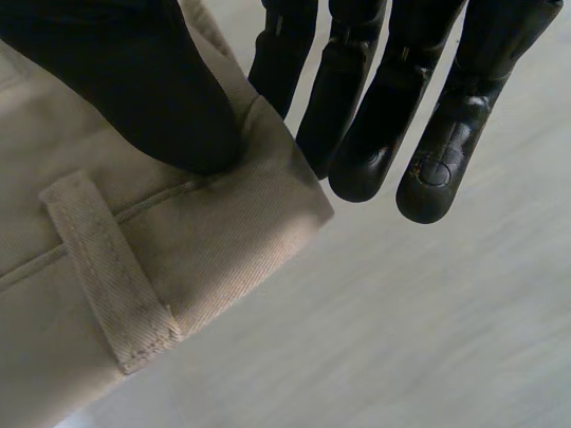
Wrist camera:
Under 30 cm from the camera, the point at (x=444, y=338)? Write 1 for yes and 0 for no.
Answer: 0
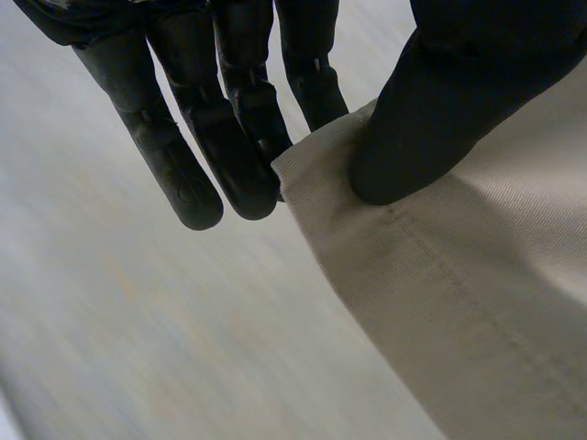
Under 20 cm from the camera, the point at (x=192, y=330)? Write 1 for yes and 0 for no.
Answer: 0
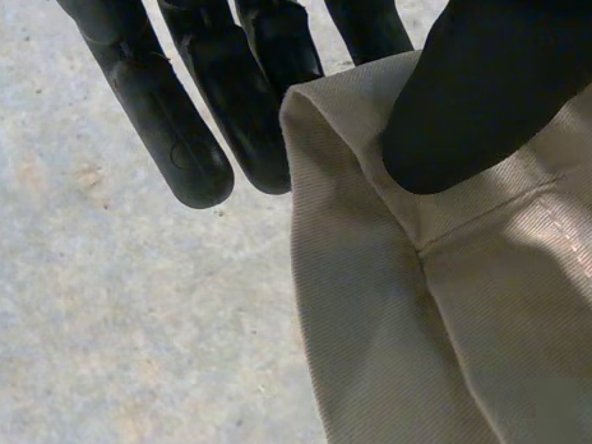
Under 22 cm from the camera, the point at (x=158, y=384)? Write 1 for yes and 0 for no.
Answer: 0
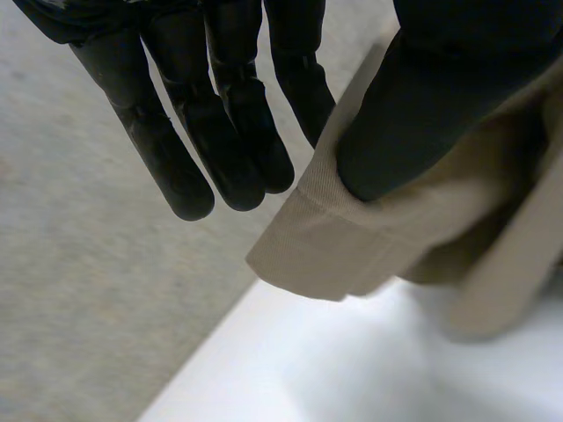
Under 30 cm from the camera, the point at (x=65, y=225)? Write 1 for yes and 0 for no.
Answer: 0
